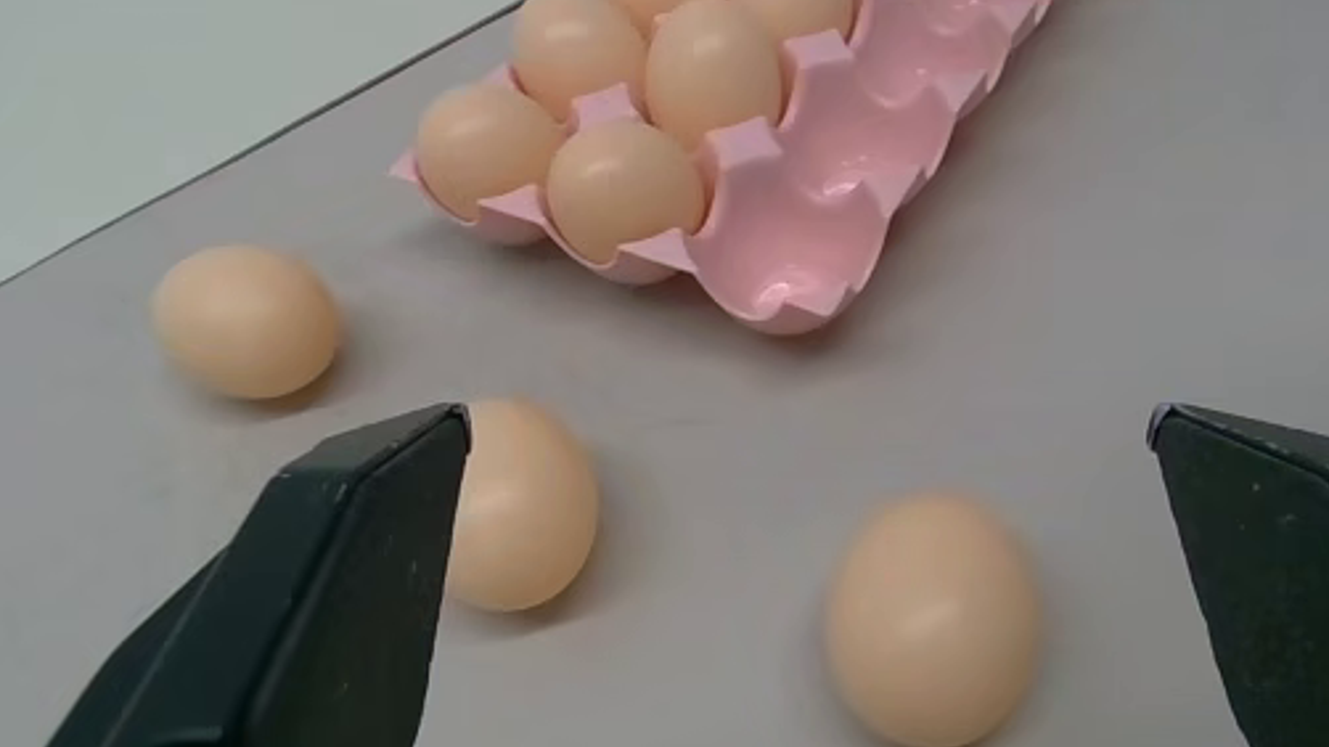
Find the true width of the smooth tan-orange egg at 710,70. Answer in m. 0.038
